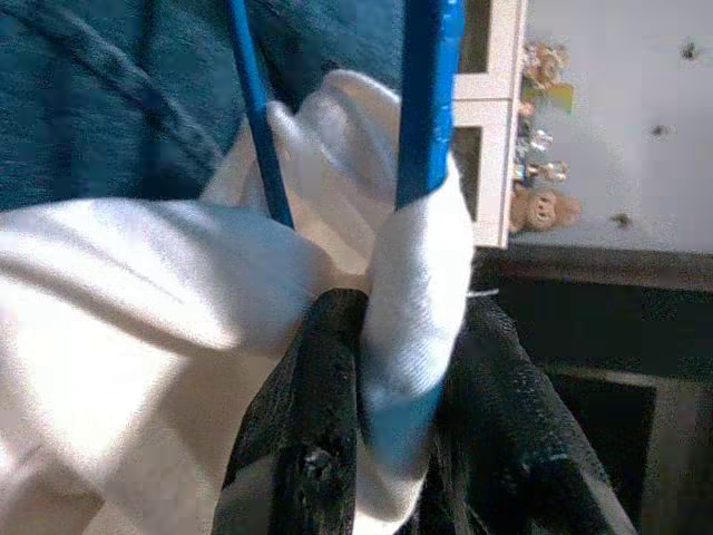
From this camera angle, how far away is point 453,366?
2.64 inches

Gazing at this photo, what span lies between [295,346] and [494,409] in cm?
3.1

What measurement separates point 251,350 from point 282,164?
5.2 cm

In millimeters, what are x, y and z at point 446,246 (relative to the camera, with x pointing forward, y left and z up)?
(65, -13, 2)

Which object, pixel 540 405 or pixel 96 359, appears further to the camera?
pixel 96 359

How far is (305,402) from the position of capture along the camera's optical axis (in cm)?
6.0

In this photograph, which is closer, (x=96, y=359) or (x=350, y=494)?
(x=350, y=494)

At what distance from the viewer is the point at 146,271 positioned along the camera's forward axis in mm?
88

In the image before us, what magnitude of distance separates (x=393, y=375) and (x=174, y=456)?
0.052 m

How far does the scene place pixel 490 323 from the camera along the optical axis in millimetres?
69

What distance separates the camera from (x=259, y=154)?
12.0 cm

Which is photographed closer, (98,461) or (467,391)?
(467,391)

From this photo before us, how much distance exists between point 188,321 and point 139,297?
10 millimetres

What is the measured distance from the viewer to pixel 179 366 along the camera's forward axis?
0.297ft

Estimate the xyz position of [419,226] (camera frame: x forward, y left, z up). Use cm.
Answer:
(6.5, -0.9, 0.5)

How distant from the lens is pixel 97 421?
3.36 inches

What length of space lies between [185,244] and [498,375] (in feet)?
0.213

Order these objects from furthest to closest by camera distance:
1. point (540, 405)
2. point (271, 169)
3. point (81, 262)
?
point (271, 169), point (81, 262), point (540, 405)

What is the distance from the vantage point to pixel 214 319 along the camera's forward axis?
9.0 centimetres

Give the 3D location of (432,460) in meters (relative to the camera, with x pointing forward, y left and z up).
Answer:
(0.073, -0.012, -0.032)

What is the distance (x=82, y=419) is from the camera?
0.277 ft

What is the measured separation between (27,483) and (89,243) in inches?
1.89

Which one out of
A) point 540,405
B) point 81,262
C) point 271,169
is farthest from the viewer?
point 271,169
